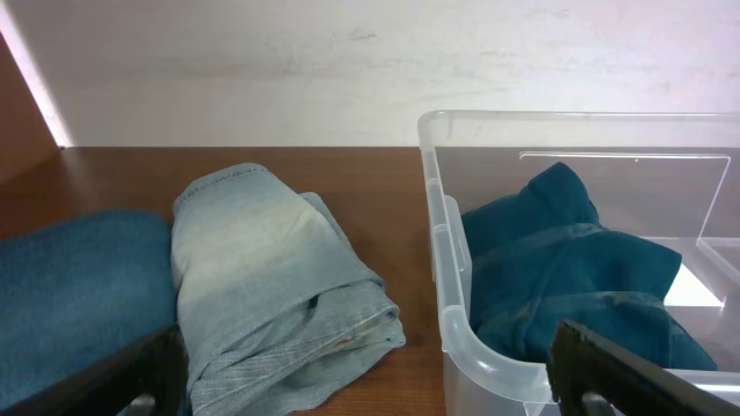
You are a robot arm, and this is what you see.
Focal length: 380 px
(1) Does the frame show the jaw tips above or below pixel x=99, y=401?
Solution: Above.
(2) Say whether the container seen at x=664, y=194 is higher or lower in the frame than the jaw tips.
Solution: Higher.
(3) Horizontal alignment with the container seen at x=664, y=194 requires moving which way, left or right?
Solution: Right.
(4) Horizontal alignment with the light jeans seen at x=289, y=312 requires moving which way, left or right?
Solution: Left.
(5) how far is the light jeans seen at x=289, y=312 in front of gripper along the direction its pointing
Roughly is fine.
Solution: Approx. 13cm.
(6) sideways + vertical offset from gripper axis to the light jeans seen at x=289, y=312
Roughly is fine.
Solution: 6cm to the left, 11cm down.
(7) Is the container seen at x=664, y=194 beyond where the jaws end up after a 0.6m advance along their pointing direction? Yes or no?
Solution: No.
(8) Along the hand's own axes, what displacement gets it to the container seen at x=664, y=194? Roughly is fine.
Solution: 29cm to the right, 8cm down, 27cm forward.
